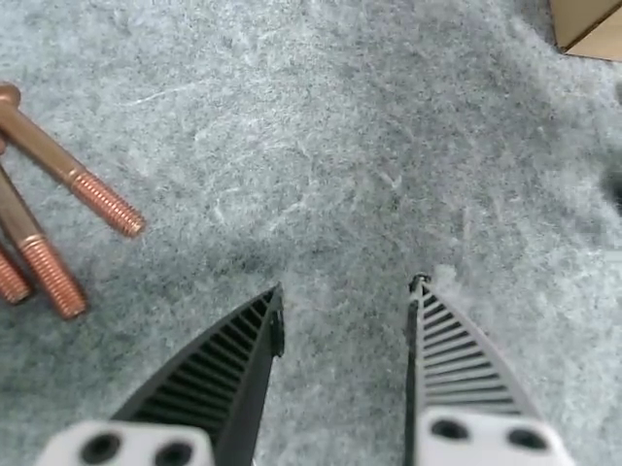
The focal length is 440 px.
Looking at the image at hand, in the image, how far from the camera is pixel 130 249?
6.35 inches

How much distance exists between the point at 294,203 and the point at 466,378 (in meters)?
0.11

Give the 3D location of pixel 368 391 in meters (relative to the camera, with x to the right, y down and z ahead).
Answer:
(0.022, 0.060, 0.167)

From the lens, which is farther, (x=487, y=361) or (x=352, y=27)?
(x=352, y=27)

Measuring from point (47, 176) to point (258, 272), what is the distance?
0.278 feet

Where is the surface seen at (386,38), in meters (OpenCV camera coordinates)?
(0.036, -0.095, 0.216)

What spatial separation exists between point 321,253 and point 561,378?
0.379ft

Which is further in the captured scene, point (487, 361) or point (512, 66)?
point (512, 66)

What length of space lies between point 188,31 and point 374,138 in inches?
3.69

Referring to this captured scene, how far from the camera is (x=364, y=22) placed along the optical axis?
0.706 ft

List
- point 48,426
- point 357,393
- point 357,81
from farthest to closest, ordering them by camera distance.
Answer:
point 357,81 → point 357,393 → point 48,426

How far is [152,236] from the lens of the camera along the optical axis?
6.46 inches

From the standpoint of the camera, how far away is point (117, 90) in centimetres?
17.7

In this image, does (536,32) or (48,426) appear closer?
(48,426)

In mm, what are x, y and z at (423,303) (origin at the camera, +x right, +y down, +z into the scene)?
(31, 19, 121)

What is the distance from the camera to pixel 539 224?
0.21 metres

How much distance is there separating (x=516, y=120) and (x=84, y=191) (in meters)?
0.20

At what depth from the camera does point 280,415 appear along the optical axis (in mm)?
158

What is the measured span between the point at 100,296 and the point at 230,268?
46mm

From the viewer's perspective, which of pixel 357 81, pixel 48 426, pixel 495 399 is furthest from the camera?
pixel 357 81

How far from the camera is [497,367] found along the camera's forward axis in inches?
3.65

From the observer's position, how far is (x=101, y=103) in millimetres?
174

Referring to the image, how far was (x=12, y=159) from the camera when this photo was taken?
16.0 centimetres
